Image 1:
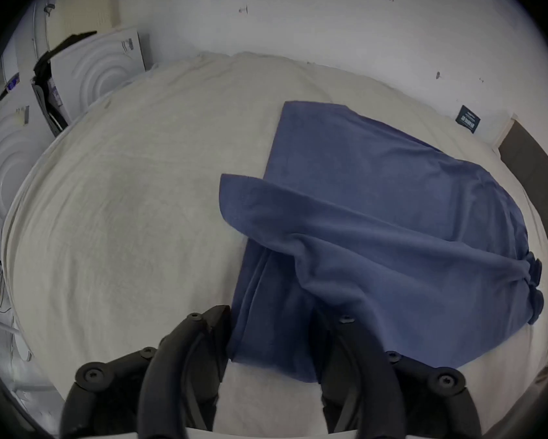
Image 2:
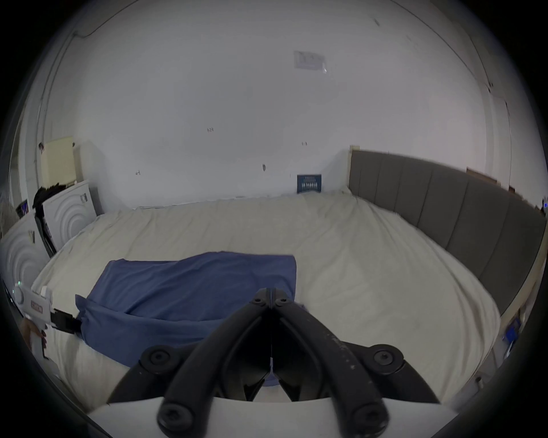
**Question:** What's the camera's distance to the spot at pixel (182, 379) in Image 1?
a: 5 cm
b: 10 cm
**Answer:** a

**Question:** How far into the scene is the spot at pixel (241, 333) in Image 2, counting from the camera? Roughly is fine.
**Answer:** 6 cm

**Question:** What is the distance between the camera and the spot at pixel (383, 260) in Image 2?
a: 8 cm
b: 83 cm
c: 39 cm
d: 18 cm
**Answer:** c

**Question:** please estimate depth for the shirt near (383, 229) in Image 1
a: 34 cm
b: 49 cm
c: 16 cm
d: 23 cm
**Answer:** c

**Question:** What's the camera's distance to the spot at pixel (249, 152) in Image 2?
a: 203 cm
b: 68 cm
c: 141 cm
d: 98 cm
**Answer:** d

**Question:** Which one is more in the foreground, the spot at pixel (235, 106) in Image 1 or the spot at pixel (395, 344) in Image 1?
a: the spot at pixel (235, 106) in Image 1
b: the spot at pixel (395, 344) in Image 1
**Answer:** b

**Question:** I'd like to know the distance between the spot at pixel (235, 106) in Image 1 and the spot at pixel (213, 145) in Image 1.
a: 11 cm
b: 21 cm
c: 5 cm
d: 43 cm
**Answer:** a

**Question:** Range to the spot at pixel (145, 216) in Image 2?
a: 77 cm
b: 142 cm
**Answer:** a

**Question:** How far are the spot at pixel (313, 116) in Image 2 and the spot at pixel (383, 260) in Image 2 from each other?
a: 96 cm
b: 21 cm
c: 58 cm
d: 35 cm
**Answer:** a

